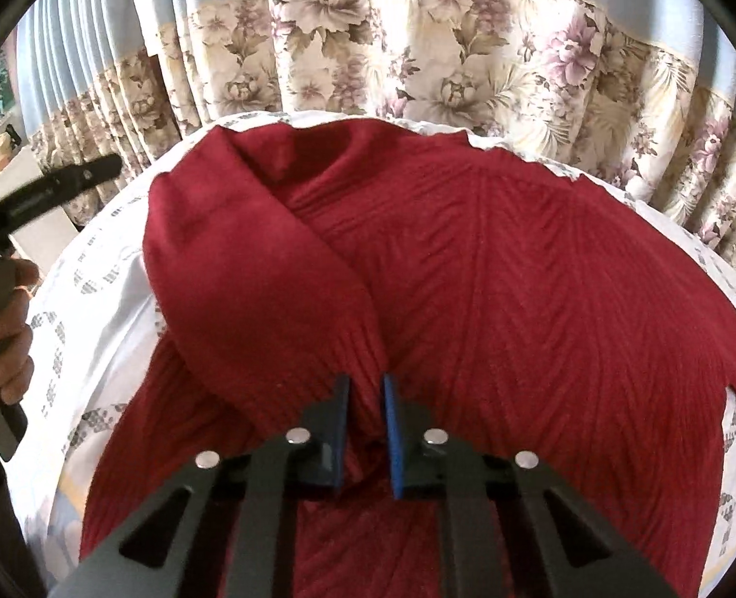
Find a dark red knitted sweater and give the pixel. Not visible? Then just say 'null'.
column 534, row 298
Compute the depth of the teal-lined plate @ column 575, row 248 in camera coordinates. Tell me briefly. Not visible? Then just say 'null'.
null
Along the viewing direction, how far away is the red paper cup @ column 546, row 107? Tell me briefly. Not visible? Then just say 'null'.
null
